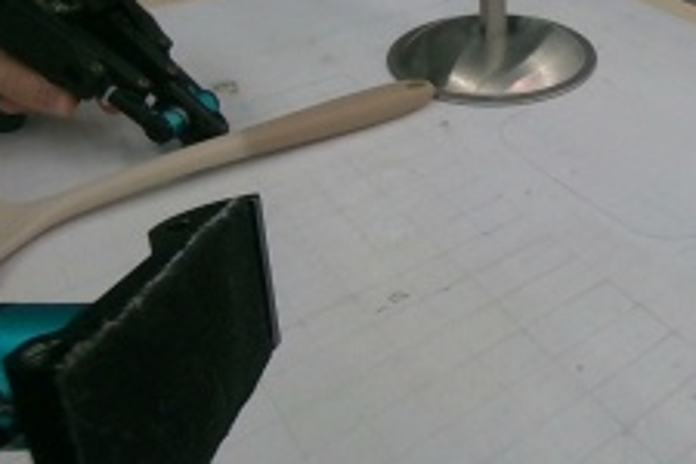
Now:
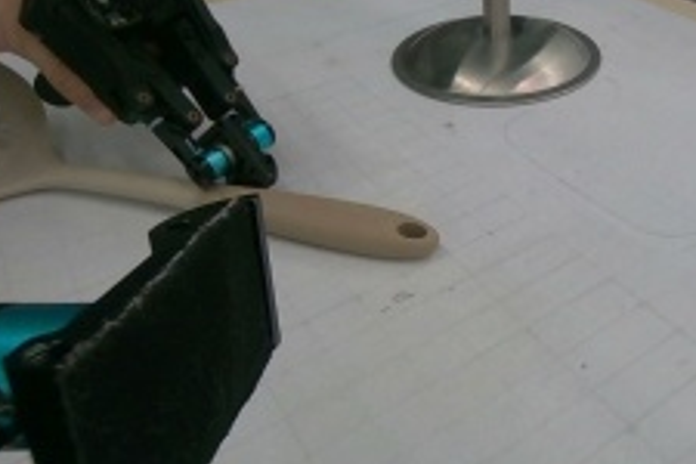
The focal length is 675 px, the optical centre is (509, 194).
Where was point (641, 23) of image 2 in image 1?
[637, 24]
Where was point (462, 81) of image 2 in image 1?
[457, 81]
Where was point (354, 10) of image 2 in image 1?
[349, 7]
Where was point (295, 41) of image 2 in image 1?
[290, 38]
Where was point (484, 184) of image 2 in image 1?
[479, 184]
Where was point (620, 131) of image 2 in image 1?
[615, 132]
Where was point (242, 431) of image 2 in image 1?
[238, 431]
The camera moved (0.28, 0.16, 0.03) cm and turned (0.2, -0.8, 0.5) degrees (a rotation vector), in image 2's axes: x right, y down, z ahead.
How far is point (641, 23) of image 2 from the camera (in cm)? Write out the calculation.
In image 1: (637, 24)
Lens distortion: small
With the camera's turn undone = (637, 24) rotated by (-0.2, 0.8, -0.5) degrees = (645, 25)
Parallax in x = 645 - 641 = 4 px, too small to triangulate
Depth by eye ≈ 53.8 cm
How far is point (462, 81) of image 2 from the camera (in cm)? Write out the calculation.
In image 1: (457, 81)
Lens distortion: small
With the camera's turn undone = (457, 81) rotated by (-0.2, 0.8, -0.5) degrees = (466, 84)
Parallax in x = 466 - 462 = 4 px, too small to triangulate
Depth by eye ≈ 44.0 cm
